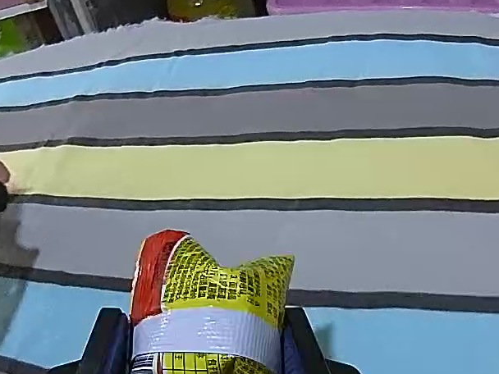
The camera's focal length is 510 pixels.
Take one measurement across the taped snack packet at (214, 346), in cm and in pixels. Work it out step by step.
Real span ≈ 3.2 cm
Edges: (132, 339), (282, 353)
Apparent span = √((282 − 132)² + (353 − 339)²) = 151 px
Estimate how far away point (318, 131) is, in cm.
26.6
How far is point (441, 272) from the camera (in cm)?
18.3
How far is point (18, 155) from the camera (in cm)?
33.5
